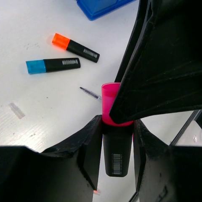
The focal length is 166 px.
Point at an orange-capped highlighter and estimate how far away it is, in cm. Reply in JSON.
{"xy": [75, 47], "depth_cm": 36.6}
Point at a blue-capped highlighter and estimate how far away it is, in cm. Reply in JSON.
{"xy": [53, 65], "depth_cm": 33.7}
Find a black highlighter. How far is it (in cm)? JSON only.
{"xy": [117, 156], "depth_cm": 15.7}
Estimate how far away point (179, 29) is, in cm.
8.6
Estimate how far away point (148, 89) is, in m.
0.11
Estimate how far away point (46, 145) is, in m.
0.32
